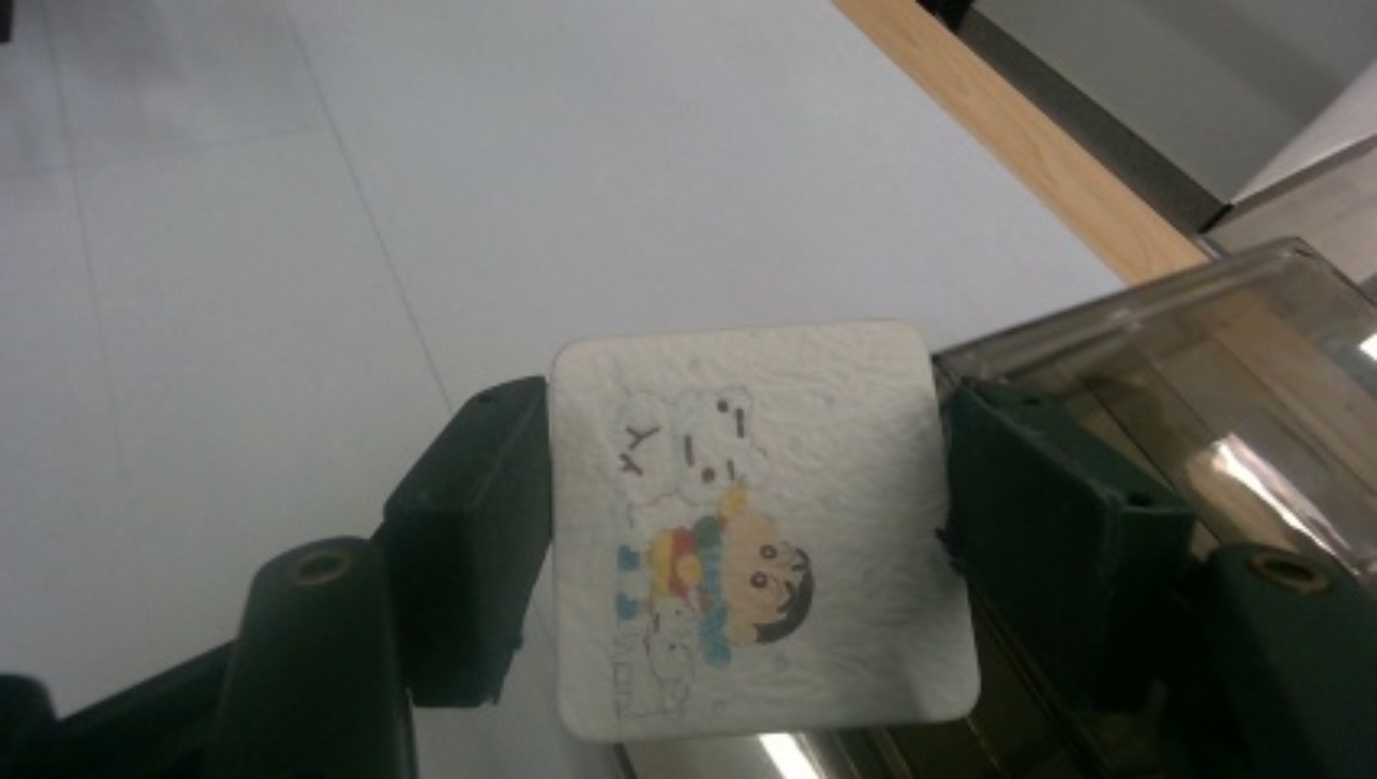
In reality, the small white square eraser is 0.05 m wide.
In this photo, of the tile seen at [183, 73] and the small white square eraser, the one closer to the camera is the small white square eraser.
